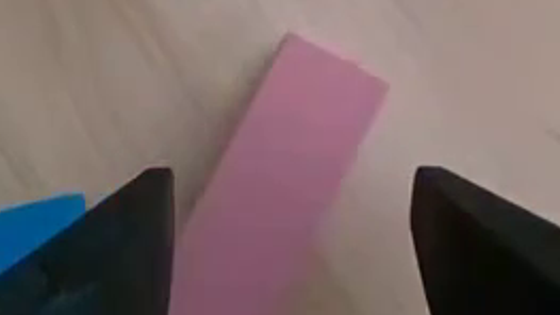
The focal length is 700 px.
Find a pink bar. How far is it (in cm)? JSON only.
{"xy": [271, 209], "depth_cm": 14.5}
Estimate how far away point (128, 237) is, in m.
0.08
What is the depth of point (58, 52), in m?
0.16
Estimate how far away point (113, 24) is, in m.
0.16
